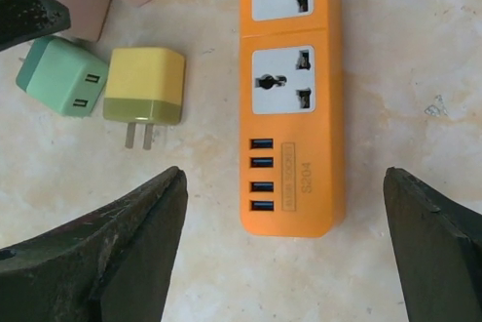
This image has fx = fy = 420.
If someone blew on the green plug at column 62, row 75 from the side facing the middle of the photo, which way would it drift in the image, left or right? left
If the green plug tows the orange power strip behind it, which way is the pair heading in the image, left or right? left
